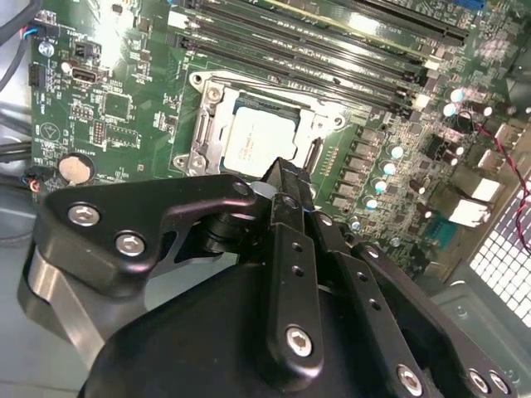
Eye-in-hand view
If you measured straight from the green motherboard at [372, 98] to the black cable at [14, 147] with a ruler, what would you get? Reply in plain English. Approximately 25 centimeters.
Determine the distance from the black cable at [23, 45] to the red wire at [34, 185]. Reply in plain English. The distance is about 9 centimeters.
